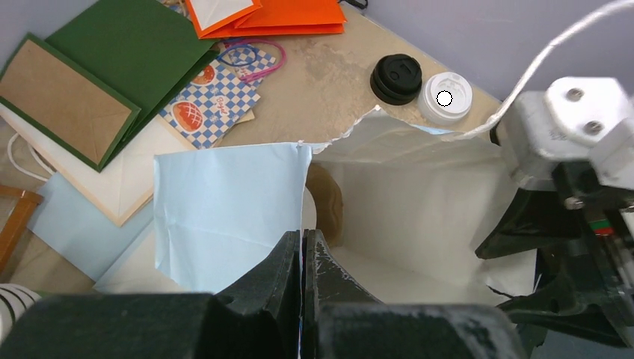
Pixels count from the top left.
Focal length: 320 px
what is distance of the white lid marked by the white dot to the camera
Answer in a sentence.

The camera is 54.5 cm from the white lid marked by the white dot.

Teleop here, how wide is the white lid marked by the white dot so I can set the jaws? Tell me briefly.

Looks like 9.4 cm.

